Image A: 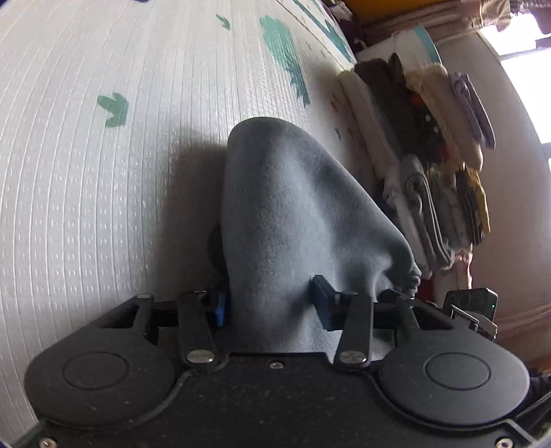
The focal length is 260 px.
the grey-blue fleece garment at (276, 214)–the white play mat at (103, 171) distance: 0.088 m
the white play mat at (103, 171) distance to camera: 0.100 m
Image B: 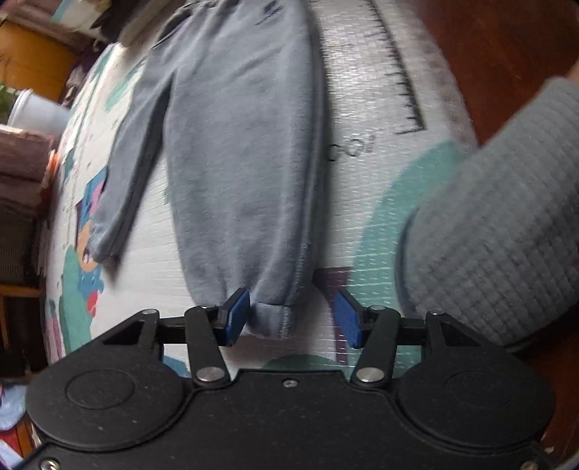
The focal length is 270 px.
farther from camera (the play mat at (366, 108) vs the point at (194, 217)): the point at (194, 217)
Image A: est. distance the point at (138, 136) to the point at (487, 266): 1.765 m
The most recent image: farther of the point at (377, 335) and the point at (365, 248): the point at (365, 248)
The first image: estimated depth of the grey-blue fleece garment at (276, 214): 0.123 m
